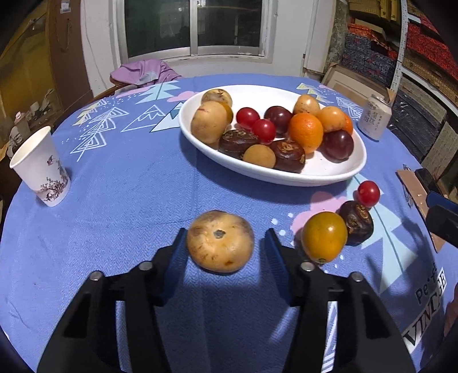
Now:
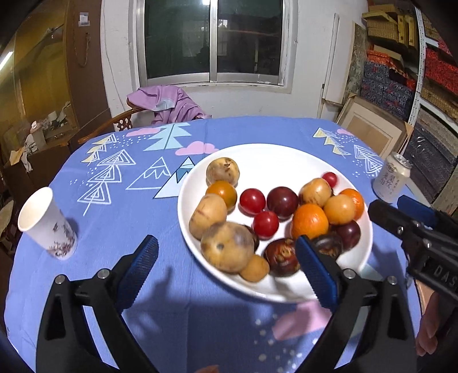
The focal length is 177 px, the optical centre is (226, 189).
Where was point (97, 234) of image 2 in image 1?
[92, 170]
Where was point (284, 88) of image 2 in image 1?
[265, 59]
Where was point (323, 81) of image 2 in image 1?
[304, 51]
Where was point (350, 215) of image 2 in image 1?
[341, 120]
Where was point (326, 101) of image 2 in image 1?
[307, 70]
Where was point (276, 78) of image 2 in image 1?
[257, 49]
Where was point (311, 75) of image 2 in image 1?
[292, 45]
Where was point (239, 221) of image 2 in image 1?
hidden
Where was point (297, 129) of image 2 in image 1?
[281, 83]
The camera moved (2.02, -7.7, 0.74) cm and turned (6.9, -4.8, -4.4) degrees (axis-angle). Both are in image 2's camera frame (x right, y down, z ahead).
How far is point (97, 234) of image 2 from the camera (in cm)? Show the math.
Same point in image 1: (92, 170)
Lens distortion: too large to triangulate
Depth by eye ≈ 19.2 cm
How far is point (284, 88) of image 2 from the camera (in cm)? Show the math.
Same point in image 1: (265, 59)
Lens distortion: too large to triangulate
Depth by eye ≈ 114.3 cm
